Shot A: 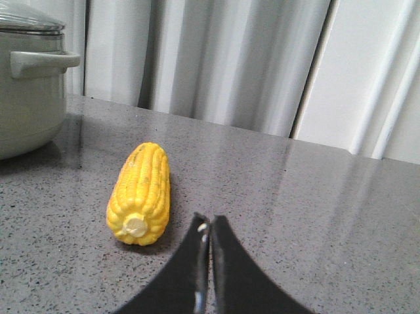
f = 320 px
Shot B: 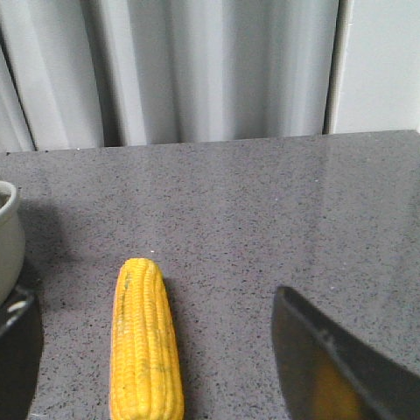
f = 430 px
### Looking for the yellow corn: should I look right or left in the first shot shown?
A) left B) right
A

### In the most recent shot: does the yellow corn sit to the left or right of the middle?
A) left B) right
A

